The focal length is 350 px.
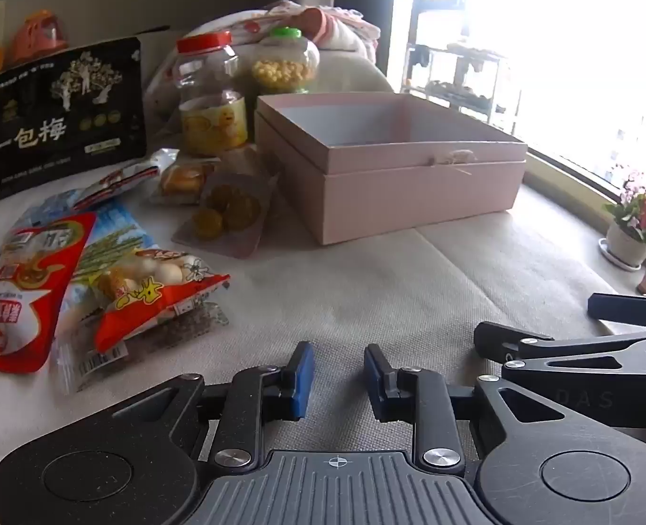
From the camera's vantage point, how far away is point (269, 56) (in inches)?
14.93

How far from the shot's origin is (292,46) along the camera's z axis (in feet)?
1.229

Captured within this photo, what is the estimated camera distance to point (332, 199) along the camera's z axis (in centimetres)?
22.5

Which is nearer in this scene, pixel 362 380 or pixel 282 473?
pixel 282 473

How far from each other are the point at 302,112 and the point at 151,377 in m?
0.331

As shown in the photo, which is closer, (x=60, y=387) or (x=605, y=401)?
(x=605, y=401)

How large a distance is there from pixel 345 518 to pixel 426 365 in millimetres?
128

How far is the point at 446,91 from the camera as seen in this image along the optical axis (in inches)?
86.29

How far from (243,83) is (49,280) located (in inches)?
12.51

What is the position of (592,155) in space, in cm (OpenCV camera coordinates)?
(172.5, -70.4, 172.3)

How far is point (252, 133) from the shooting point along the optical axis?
427 mm

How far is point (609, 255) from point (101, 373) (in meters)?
1.893

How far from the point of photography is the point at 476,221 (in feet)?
0.930

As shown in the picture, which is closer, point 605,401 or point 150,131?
point 605,401

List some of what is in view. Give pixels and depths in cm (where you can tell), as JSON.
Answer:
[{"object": "red-lidded clear plastic jar", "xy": [209, 93]}, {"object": "black stand-up plum pouch", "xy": [65, 112], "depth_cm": 32.7}]

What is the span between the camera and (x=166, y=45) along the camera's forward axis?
2.667 feet

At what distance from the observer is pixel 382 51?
1.027 m

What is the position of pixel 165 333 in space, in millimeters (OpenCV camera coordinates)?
(-80, 36, 166)
